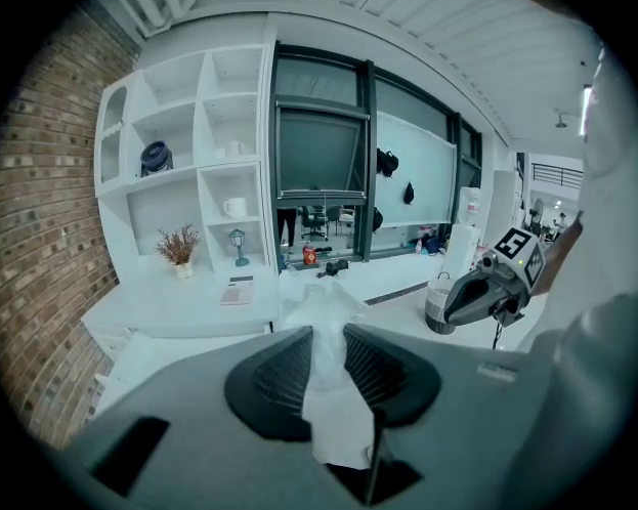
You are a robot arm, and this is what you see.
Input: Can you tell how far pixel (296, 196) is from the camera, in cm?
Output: About 124.6 centimetres
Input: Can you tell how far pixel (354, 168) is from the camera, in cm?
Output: About 142.4 centimetres
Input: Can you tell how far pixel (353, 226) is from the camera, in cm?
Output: About 167.9 centimetres
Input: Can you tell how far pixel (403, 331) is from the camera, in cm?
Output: About 121.3 centimetres
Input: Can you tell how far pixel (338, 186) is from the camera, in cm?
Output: About 145.2 centimetres
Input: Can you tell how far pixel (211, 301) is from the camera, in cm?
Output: About 50.2 centimetres
